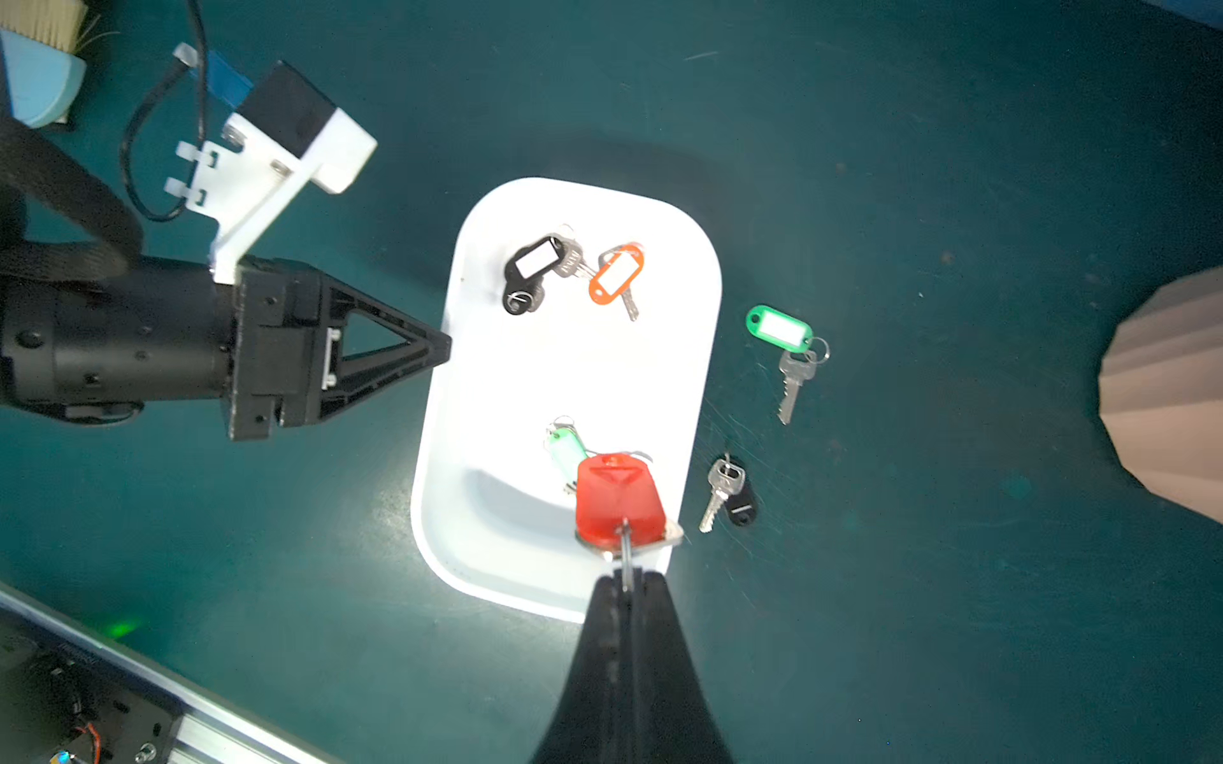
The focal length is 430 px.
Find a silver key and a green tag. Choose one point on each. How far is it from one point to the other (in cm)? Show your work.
Silver key: at (728, 475), depth ≈ 32.0 cm
Green tag: at (774, 327), depth ≈ 31.1 cm
Gap across the image ≈ 10.7 cm
Depth gap = 32.0 - 31.1 = 0.9 cm
Straight-line distance = sqrt(gap across the image^2 + depth gap^2) = sqrt(10.7^2 + 0.9^2) = 10.7 cm
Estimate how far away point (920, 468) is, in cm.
31.2
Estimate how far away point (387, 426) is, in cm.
33.9
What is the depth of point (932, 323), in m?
0.310
